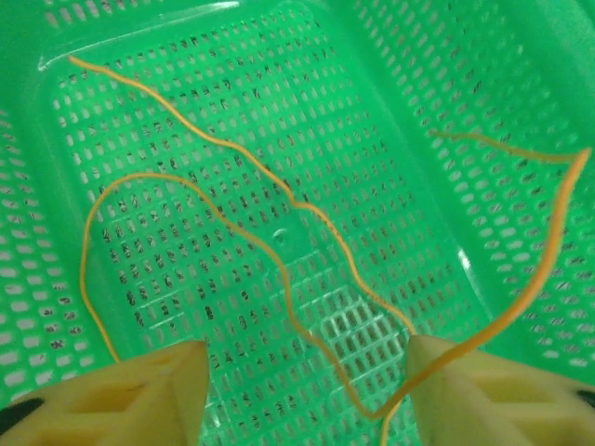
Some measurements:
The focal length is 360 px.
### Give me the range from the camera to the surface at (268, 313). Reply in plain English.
Around 191 millimeters.

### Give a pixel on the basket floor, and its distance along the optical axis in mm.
(390, 112), 223 millimeters

